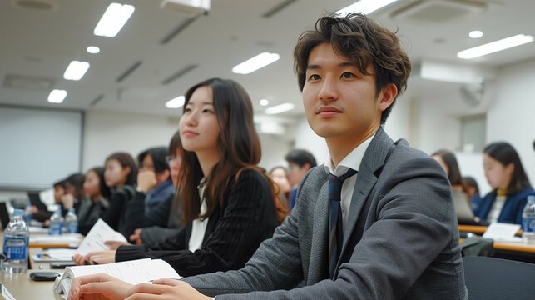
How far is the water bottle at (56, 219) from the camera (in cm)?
440.2
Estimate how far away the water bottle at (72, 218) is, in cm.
474.6
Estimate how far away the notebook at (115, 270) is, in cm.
137.4
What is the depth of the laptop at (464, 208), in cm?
427.3
